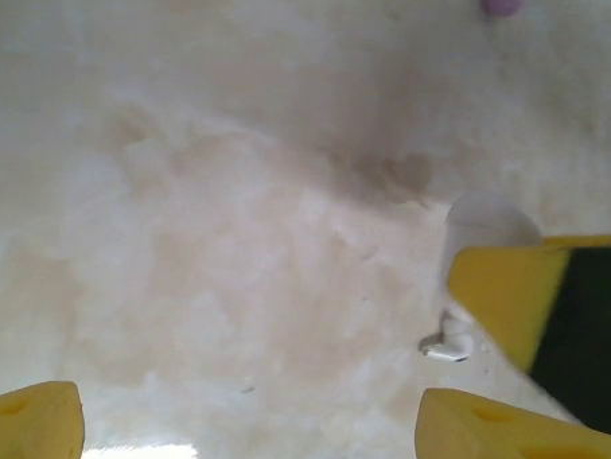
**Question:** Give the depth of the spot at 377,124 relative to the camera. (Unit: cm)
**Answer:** The spot at 377,124 sits about 24.8 cm away.

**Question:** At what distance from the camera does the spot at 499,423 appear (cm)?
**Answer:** Looks like 7.9 cm.

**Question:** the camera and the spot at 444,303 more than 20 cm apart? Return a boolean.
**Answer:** true

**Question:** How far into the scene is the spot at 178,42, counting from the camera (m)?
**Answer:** I'd say 0.174 m.

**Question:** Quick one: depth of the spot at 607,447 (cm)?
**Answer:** Maybe 7.3 cm.

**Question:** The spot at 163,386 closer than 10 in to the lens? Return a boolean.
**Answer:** true

